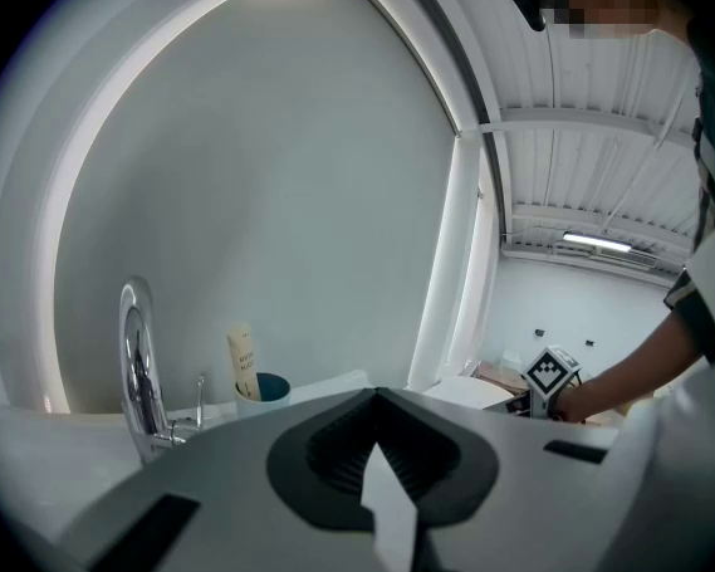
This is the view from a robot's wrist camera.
(1) Is the blue cup @ <265, 389> more than 16 inches from where the picture was taken? True or false?
Solution: false
(2) Tell me the distance between the blue cup @ <265, 389> and the cream tube @ <241, 362>. Reply in plain English.
Solution: Close to 3.4 inches.
(3) which of the cream tube @ <241, 362> and point <499, 341> does the camera see from farther away
Reply in plain English.
Solution: Farther: point <499, 341>
(4) Taking depth into account, what's the distance between point <431, 366> and point <327, 294>? Reply in plain English.
Solution: Estimated: 35.7 inches.
(5) How much farther away does point <468, 243> sit than point <226, 395>? Reply in plain English.
Solution: Close to 30.0 inches.
(6) Of point <327, 294> and point <490, 291>, is the latter farther from the camera? True or false?
Solution: true
(7) Tell me the distance between point <226, 395> and point <499, 341>. Reply in plain English.
Solution: Approximately 164.5 inches.
